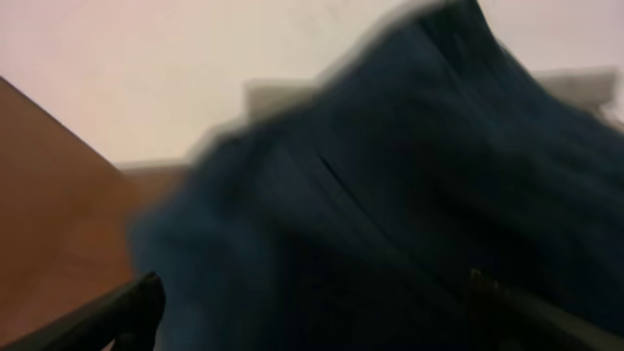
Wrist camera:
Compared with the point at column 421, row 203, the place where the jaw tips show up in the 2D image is lower.
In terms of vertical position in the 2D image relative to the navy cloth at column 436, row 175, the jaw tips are further down.
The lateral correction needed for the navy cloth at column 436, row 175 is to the right.
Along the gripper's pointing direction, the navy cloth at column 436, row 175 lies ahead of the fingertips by 3.3 inches.
